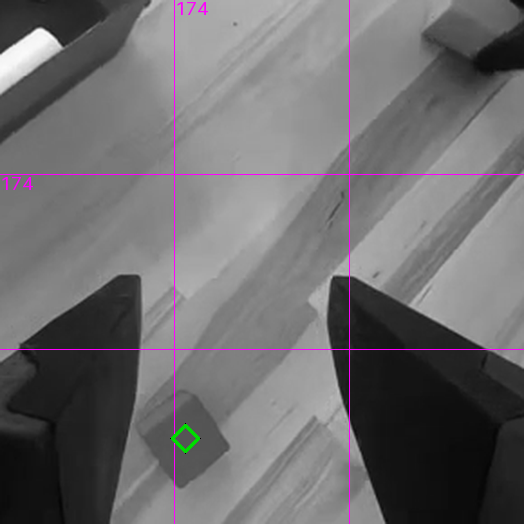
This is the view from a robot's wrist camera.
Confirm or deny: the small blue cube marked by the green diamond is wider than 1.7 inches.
No
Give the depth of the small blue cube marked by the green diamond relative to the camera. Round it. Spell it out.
Ten inches
